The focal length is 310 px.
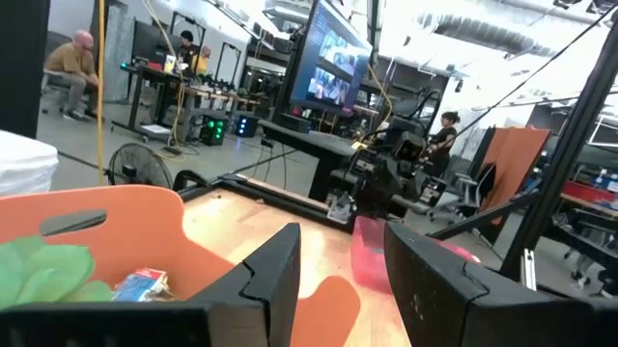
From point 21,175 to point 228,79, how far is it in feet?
15.020

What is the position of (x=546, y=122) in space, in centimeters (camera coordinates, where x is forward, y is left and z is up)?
(487.3, -369.1, 85.4)

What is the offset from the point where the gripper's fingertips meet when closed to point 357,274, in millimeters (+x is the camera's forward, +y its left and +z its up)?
(454, -73, -157)

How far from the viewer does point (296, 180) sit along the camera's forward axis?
329.7 cm

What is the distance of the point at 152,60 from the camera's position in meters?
4.136

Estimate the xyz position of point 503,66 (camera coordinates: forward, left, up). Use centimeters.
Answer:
(485.2, -300.5, 172.7)

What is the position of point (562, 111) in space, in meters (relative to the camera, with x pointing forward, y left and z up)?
(4.720, -3.828, 1.005)

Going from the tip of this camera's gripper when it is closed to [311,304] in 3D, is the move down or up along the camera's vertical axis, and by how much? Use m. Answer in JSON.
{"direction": "down", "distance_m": 0.108}

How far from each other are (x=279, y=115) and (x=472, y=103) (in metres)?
4.848

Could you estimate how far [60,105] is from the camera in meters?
4.008

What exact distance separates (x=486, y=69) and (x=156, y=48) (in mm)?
4965

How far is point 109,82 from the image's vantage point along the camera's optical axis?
471.3cm

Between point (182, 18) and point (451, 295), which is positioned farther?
point (182, 18)

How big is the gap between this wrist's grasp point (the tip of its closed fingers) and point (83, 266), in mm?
132

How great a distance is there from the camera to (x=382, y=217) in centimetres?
76.7

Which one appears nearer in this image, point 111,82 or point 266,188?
point 266,188

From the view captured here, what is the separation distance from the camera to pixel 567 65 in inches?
165.27

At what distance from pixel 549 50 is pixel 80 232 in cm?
521.3

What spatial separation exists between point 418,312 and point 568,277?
4.460 metres

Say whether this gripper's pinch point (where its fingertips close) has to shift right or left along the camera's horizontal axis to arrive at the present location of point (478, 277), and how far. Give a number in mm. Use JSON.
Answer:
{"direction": "right", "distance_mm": 25}

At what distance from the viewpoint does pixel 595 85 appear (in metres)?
0.622

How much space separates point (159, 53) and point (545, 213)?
455.8cm

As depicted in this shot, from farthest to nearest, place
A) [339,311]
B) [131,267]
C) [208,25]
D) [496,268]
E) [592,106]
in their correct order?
1. [208,25]
2. [496,268]
3. [592,106]
4. [131,267]
5. [339,311]

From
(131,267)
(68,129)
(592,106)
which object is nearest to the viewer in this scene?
(131,267)

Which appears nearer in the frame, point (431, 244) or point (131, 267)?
point (431, 244)

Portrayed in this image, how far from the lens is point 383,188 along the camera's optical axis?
0.595 metres

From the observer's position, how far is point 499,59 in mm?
4833
